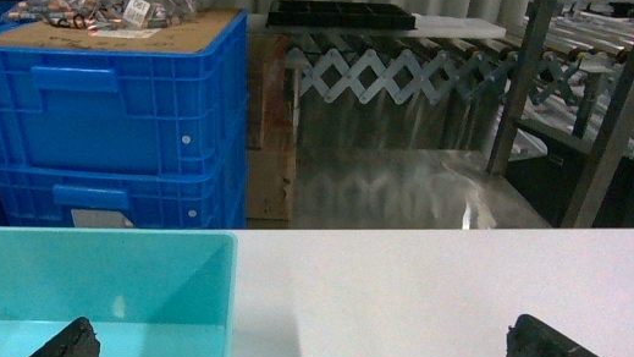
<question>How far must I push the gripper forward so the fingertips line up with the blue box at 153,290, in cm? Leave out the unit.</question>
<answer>27.1</answer>
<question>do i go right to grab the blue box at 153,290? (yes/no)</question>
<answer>No.</answer>
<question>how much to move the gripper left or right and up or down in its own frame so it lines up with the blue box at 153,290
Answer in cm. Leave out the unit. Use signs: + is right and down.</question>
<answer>(-10.2, 21.5)</answer>
